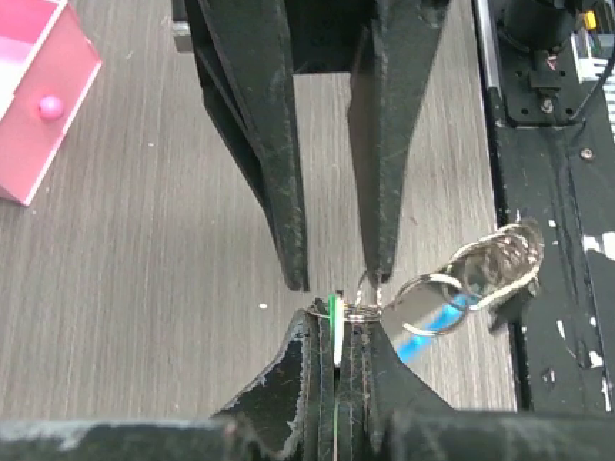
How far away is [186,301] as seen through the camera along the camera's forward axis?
439 millimetres

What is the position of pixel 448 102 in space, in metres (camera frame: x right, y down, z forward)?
(0.126, -0.114, 0.497)

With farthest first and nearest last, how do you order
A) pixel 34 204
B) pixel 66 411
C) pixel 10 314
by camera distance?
pixel 34 204 > pixel 10 314 > pixel 66 411

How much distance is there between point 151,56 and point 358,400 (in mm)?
496

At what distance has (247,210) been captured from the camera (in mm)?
465

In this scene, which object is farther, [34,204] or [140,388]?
[34,204]

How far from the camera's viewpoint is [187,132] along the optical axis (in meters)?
0.494

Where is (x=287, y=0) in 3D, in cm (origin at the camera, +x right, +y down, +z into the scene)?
(-0.5, -6.5, 16.3)

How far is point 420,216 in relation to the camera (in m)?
0.458

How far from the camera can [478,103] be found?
496 millimetres

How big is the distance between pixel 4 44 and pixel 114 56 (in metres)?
0.097

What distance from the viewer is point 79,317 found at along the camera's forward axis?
43.8cm

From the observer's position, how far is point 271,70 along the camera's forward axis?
0.141 m

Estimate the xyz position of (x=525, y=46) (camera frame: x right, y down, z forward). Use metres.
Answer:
(0.196, -0.165, 0.495)

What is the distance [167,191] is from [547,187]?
0.318 metres

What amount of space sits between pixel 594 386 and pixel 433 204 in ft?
0.616

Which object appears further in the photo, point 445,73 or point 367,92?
point 445,73

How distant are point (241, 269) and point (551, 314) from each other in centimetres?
24.6

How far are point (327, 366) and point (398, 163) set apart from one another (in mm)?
66

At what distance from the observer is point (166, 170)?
48.1cm

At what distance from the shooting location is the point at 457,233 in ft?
1.481

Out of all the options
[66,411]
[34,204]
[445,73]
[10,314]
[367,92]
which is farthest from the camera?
[445,73]
